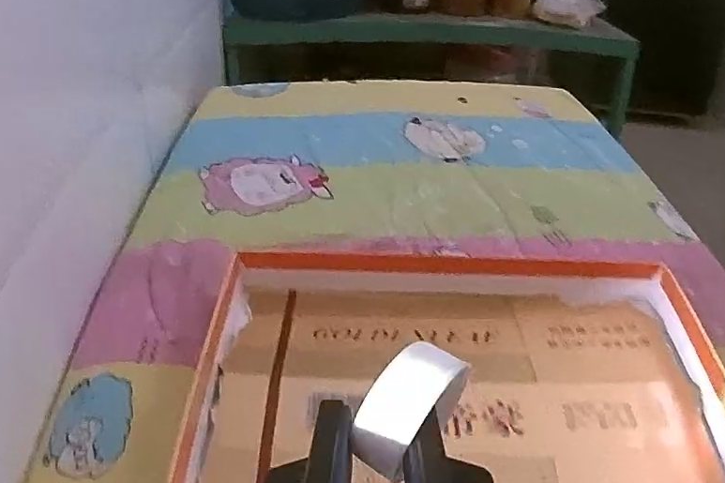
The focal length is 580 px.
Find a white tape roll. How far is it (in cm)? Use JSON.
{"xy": [420, 381], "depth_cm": 11.2}
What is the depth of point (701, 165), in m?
1.814
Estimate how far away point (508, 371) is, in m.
0.331
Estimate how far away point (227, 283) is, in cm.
34.7
